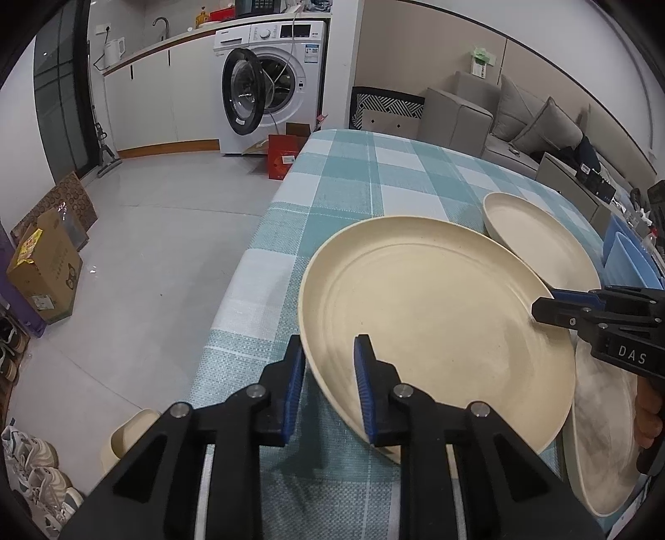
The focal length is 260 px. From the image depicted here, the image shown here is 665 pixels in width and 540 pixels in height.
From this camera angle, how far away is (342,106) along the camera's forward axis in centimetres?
115.9

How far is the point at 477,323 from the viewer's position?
16.0cm

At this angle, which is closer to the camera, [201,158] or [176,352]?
[176,352]

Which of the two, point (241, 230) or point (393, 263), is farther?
point (241, 230)

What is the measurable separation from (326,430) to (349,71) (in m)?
1.44

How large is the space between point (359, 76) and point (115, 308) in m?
1.96

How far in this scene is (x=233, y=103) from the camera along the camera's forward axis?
107.8 centimetres

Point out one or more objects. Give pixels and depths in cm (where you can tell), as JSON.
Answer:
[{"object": "sofa", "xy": [520, 116], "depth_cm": 106.0}, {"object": "teal checked cloth", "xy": [374, 183], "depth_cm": 29.6}, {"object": "washing machine", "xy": [270, 83]}, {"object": "cream ridged plate", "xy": [432, 316], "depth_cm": 16.4}]

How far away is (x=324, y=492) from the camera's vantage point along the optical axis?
0.297 ft

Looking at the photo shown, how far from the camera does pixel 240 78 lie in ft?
3.24

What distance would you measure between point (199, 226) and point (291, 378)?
3.413 feet

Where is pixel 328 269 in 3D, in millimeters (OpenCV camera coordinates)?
(-1, -4, 166)

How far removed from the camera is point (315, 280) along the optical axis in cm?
15.3

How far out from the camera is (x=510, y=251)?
191 millimetres

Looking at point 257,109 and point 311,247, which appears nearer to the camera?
point 311,247

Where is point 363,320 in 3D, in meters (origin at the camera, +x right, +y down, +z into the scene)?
(0.020, 0.028, 0.154)

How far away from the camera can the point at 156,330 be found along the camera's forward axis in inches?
24.48

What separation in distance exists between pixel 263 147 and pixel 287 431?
1.30 meters
